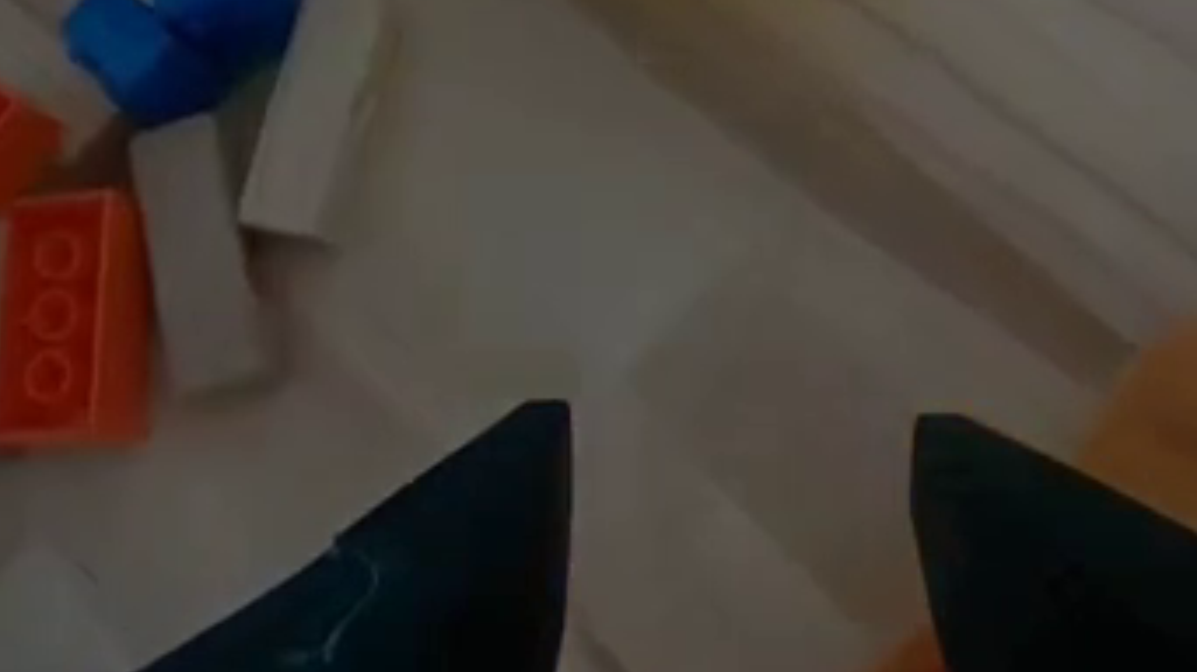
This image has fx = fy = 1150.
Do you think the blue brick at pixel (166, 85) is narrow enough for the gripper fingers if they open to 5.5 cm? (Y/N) Y
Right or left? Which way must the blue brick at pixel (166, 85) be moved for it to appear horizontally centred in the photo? right
